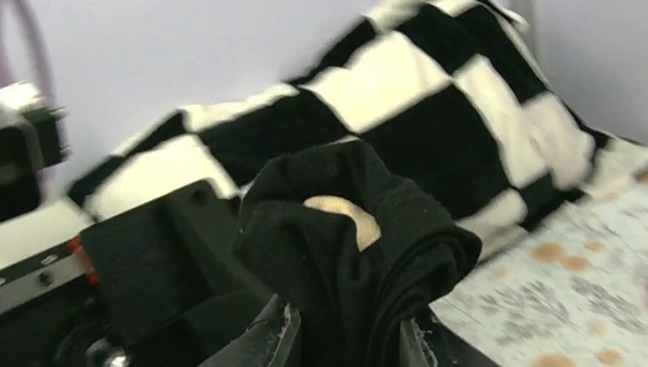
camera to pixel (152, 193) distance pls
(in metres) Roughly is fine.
approx. 0.59 metres
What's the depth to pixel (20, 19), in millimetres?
approx. 603 millimetres
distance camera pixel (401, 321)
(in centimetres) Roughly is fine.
approx. 11 centimetres
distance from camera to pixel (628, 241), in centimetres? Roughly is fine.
approx. 61 centimetres
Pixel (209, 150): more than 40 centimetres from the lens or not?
yes
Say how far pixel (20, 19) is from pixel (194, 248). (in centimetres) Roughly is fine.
approx. 50 centimetres
